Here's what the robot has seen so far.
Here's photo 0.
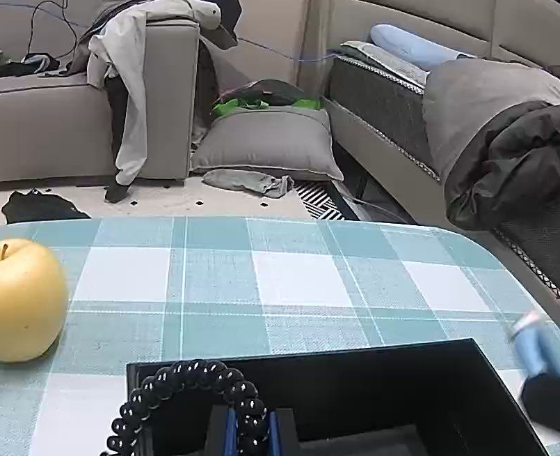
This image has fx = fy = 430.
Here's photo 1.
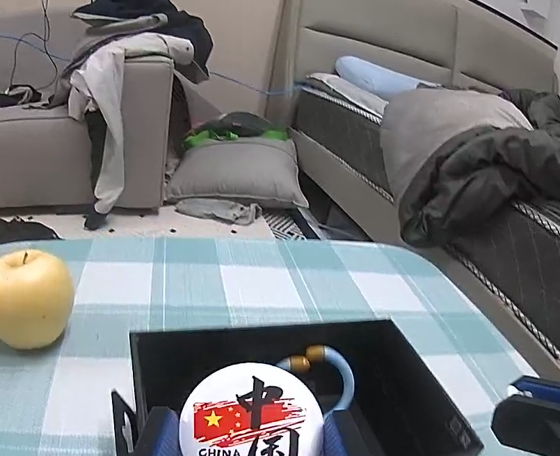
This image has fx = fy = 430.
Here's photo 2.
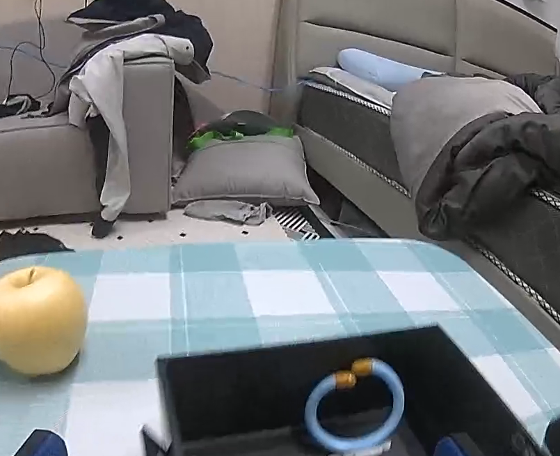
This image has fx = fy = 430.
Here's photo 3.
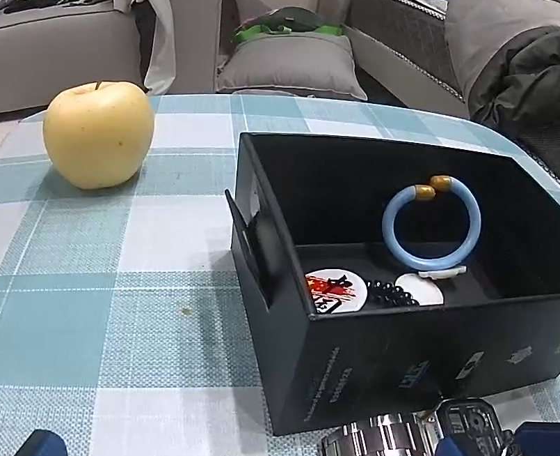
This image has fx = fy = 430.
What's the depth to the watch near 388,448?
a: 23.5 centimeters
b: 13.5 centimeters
b

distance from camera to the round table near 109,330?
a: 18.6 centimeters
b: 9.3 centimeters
a

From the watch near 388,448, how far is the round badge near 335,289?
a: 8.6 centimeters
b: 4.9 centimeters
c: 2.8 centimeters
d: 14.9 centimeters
a

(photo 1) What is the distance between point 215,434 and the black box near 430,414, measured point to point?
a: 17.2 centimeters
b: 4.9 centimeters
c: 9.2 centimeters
a

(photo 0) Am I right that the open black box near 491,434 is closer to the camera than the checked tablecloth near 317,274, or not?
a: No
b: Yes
b

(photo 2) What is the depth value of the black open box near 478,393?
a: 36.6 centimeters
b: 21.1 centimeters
b

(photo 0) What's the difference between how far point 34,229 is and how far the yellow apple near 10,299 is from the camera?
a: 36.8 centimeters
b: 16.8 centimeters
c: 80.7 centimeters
b

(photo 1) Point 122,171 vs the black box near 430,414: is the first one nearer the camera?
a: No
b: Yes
a

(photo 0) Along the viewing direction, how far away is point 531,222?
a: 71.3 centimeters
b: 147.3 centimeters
a

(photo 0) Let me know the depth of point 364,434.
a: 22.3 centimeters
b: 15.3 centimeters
a

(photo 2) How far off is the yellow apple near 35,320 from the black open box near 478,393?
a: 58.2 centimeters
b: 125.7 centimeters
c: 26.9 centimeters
c

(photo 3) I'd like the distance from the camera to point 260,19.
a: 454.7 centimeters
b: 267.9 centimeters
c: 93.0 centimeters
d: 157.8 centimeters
d

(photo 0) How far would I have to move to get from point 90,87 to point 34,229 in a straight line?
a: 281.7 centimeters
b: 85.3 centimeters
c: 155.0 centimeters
b

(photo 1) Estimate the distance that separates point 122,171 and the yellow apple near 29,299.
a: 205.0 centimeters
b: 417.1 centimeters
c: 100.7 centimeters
c

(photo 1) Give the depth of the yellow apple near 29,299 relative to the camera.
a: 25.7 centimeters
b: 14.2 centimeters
a

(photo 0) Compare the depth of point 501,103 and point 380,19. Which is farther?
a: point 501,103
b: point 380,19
b

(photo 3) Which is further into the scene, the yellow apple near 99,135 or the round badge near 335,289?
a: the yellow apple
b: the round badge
a

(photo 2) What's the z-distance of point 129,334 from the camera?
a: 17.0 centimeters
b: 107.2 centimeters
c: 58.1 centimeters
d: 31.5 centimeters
d

